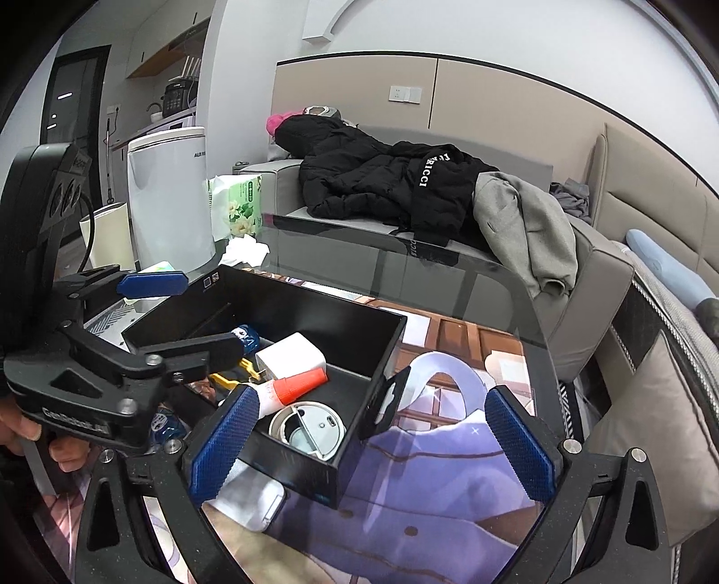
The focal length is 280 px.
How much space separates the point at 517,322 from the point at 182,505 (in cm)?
39.0

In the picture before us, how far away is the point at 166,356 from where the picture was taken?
8.9 centimetres

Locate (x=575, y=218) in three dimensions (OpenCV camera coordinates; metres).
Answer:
(0.839, -0.385, 0.861)

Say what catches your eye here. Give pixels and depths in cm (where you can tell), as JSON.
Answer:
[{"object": "glass table", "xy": [450, 269]}, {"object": "white appliance", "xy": [171, 192], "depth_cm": 28.4}, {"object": "grey sofa", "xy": [598, 269], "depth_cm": 57.4}]

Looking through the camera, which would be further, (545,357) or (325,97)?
(325,97)

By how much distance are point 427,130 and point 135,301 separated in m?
1.413

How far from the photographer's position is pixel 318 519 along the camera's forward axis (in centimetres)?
13.1

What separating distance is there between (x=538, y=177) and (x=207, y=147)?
166.6cm

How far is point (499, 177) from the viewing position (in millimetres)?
751

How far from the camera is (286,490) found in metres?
0.144

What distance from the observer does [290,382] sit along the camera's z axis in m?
0.177

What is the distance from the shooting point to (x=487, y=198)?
0.703 meters

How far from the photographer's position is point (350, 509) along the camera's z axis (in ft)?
0.458

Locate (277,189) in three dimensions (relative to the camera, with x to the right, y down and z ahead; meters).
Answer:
(-0.320, -0.414, 0.834)

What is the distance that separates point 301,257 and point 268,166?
663mm

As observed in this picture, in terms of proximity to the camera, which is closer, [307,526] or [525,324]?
[307,526]

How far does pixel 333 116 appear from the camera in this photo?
3.713ft

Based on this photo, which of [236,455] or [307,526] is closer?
[236,455]
